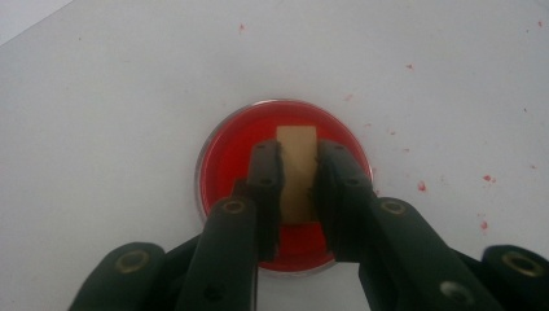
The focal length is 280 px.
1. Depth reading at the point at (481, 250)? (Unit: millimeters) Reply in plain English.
The point at (481, 250) sits about 141 mm away.
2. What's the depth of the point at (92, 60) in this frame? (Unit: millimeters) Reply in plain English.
Roughly 145 mm from the viewpoint.
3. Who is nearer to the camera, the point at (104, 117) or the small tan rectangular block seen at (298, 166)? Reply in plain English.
Closer: the small tan rectangular block seen at (298, 166)
